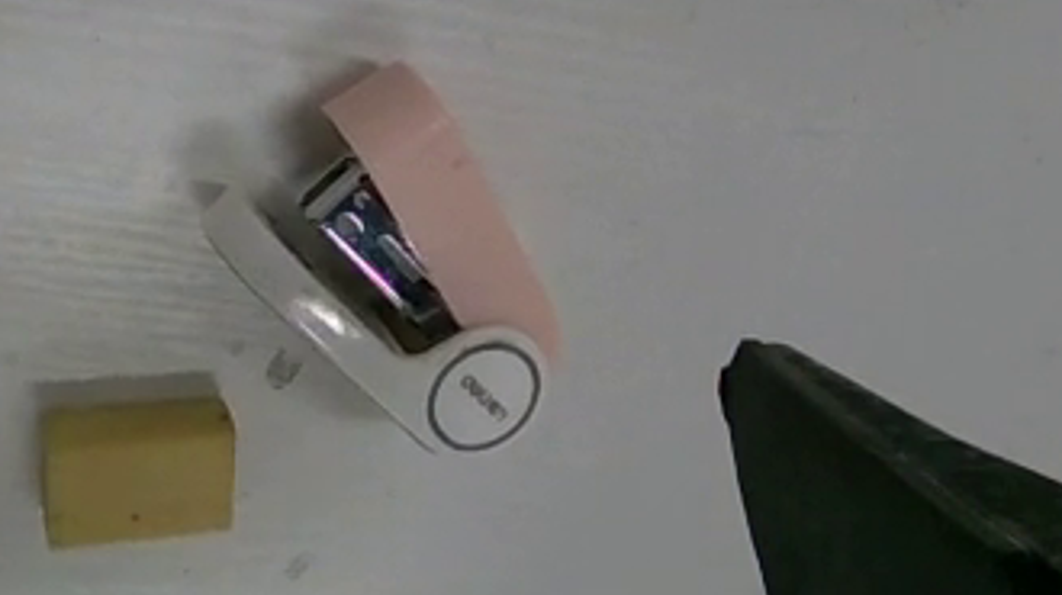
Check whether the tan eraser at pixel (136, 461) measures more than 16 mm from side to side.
Yes.
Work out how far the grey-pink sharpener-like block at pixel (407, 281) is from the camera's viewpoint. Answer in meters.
0.207 m.
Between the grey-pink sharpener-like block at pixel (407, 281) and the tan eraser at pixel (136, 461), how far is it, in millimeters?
55 mm.
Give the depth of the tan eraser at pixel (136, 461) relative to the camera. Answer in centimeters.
21.3 cm.
